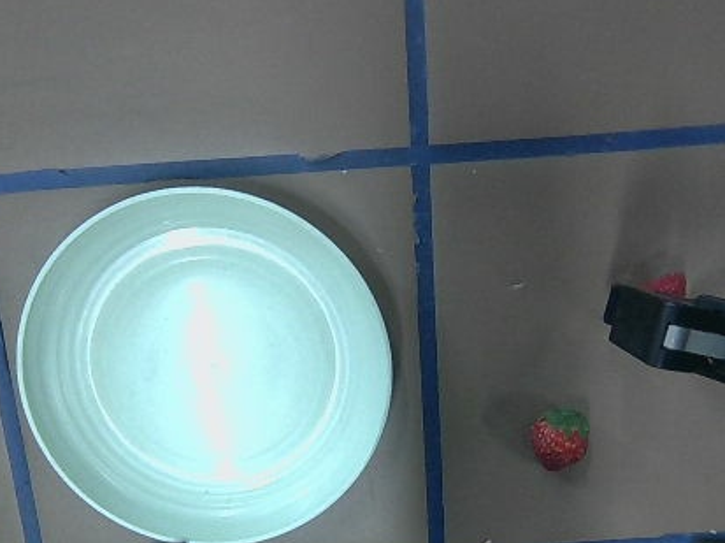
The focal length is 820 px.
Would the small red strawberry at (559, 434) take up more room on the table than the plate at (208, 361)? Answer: no
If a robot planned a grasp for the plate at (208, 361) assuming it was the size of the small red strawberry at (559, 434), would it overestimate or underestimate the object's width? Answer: underestimate
